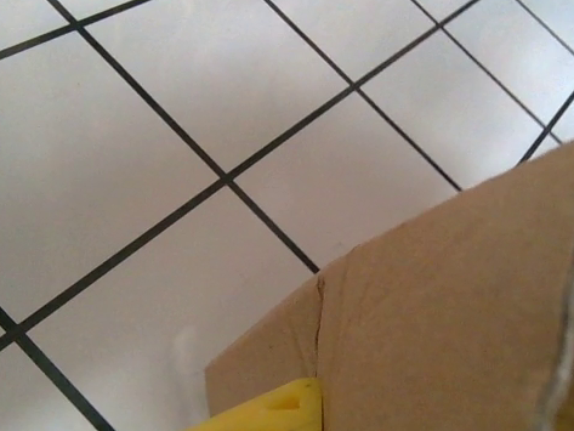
[INFO] shallower of point (x=448, y=179) and point (x=191, y=187): Point (x=191, y=187).
[INFO] closer to camera (point (x=186, y=397) vs point (x=464, y=113)): Point (x=186, y=397).
[INFO] direct distance point (x=191, y=187)–point (x=464, y=113): 176 millimeters.
